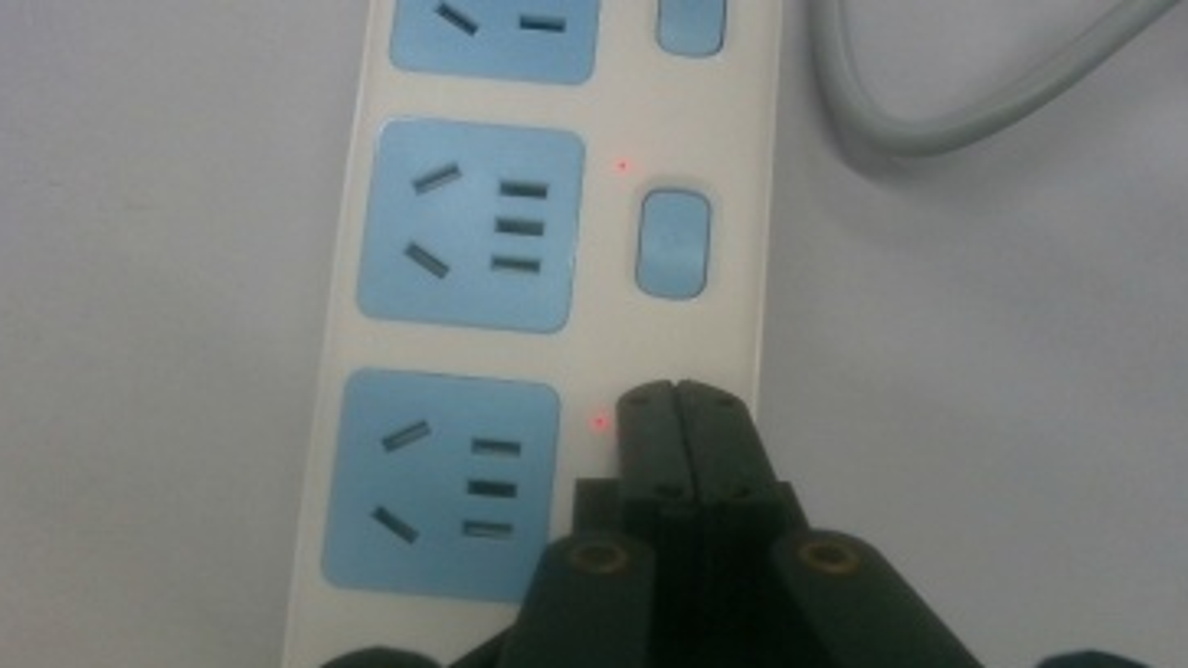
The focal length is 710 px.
Query: If you measured the blue switch at pixel x=675, y=214 with a tape, what would you get along its longest side in cm?
Result: Maybe 1.8 cm.
Query: How wide is the blue switch at pixel x=675, y=214 from the gripper's point of view in cm?
Result: Close to 1.1 cm.
Query: Measure the power strip at pixel x=558, y=224 to the blue switch at pixel x=675, y=214, straight line. Give it in cm.
Result: Best guess: 1.9 cm.
